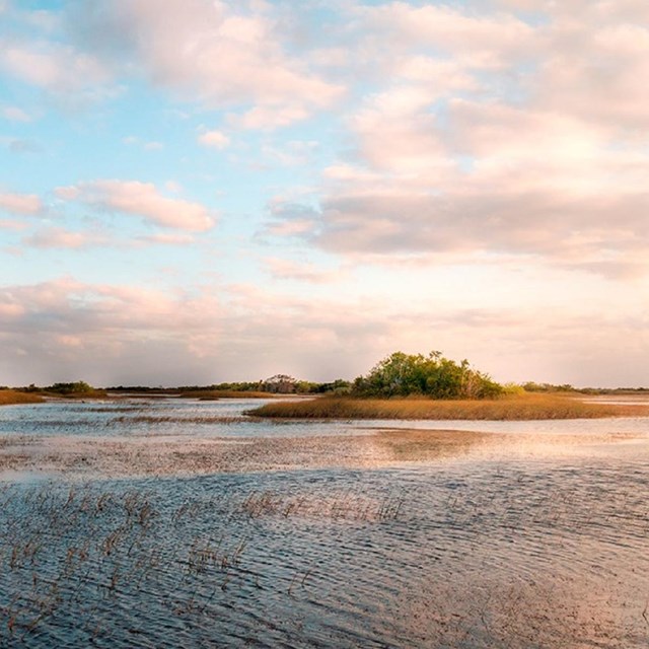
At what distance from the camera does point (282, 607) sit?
13.4 m

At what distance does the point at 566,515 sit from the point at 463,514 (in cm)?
299

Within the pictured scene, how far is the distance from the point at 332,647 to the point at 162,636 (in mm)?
2856

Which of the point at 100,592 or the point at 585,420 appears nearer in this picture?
the point at 100,592

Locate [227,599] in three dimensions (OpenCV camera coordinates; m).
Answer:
(-1.84, 5.23, 13.95)

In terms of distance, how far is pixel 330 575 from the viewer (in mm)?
15523

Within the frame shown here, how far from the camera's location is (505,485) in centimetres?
2798

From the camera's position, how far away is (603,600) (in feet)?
44.7

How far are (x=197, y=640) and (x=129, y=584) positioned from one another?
3.54 meters

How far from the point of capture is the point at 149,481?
2970cm

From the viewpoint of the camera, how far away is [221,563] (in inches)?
651

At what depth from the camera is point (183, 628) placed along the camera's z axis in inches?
489

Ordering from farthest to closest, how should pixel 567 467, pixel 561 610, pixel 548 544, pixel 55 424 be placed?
pixel 55 424 > pixel 567 467 > pixel 548 544 > pixel 561 610

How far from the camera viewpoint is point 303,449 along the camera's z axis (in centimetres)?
4306

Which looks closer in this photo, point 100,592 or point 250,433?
point 100,592

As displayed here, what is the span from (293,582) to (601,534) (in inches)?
352

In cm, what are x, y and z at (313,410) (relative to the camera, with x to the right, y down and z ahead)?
(-112, 902, 7731)

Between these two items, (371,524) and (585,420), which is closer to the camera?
(371,524)

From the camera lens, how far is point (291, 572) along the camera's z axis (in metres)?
15.8

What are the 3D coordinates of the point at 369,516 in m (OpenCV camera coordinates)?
(1.36, 5.77, 22.06)

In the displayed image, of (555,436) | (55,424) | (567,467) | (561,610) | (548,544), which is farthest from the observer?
(55,424)

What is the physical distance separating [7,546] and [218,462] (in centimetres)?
1860

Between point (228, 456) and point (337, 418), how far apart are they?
3675 centimetres
